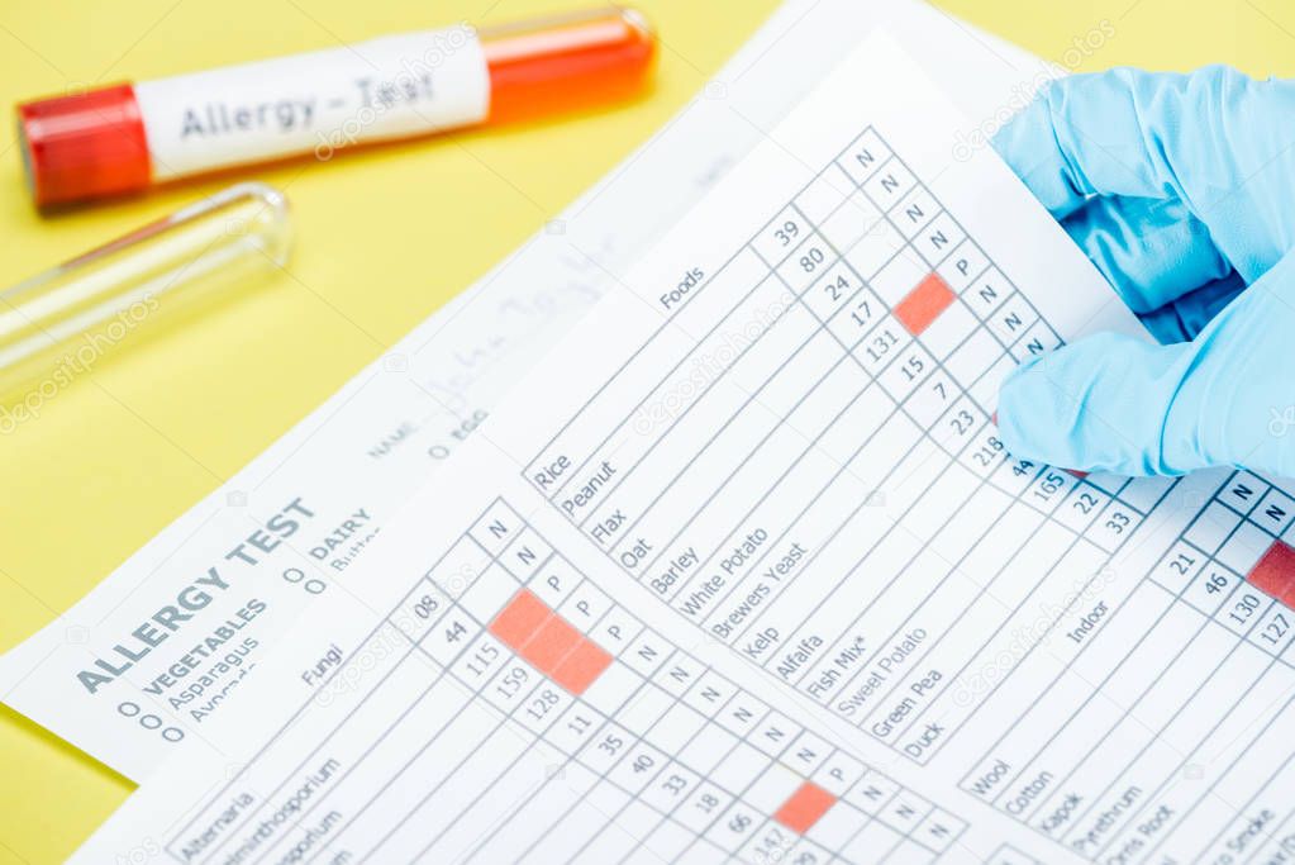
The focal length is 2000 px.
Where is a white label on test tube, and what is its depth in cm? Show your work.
Position in the image: (314, 101)
Opposite edges: (146, 132), (487, 70)
Span in pixels = √((487 - 146)² + (132 - 70)²) = 347 px
Real span ≈ 5.3 cm
Distance = focal length × real span / span in pixels = 2000 × 5.3 / 347 = 30.5 cm
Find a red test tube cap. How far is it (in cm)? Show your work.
Position in the image: (85, 146)
Opposite edges: (22, 155), (146, 137)
Span in pixels = √((146 - 22)² + (155 - 137)²) = 125 px
Real span ≈ 1.8 cm
Distance = focal length × real span / span in pixels = 2000 × 1.8 / 125 = 28.8 cm
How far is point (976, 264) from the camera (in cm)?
27.7
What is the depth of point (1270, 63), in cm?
33.6
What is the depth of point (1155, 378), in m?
0.276
